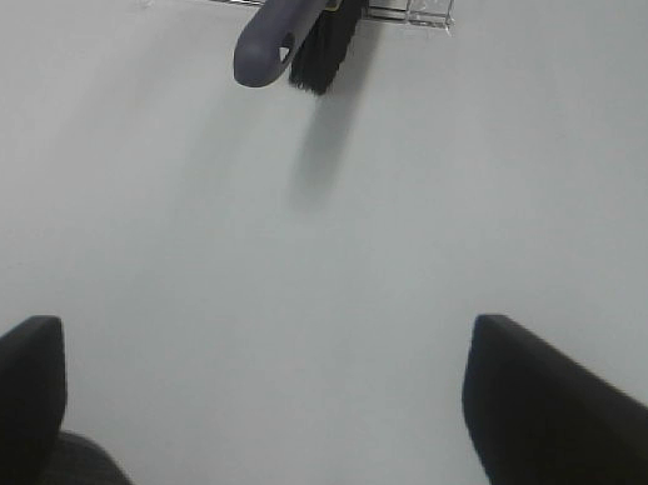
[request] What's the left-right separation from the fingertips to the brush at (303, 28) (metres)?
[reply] Right: 0.026 m.
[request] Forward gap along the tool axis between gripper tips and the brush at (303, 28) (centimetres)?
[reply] Approximately 25.1 cm.
